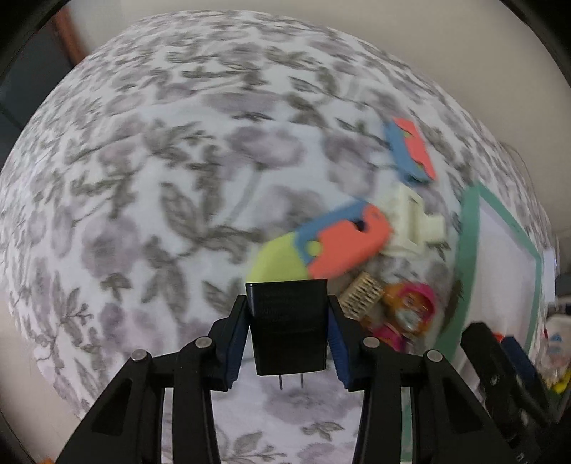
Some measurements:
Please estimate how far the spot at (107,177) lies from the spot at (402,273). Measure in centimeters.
That's roughly 28.3 centimeters.
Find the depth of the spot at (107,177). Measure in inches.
Somewhere near 6.0 inches.
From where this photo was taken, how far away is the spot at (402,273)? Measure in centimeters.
I'd estimate 16.3 centimeters.
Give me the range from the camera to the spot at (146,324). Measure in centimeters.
Maybe 13.5 centimeters.
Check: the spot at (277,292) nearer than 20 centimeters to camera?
yes
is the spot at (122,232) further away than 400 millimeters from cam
no
